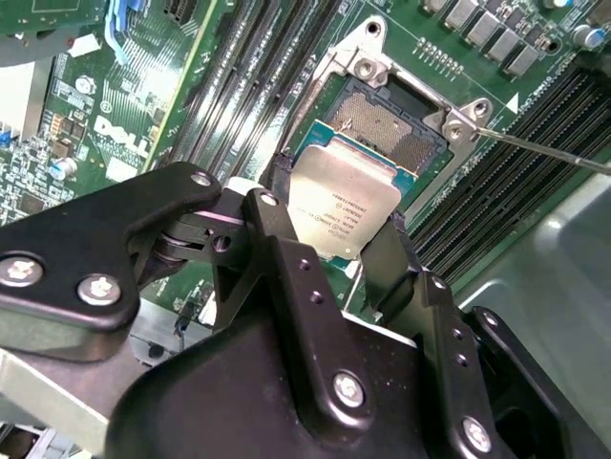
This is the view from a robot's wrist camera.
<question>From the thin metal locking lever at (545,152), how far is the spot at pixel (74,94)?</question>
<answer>18.9 centimetres</answer>
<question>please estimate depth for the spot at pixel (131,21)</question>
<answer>14.9 centimetres</answer>
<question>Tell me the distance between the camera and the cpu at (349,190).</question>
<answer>14.4 centimetres</answer>
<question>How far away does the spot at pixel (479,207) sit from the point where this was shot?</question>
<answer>18.0 centimetres</answer>
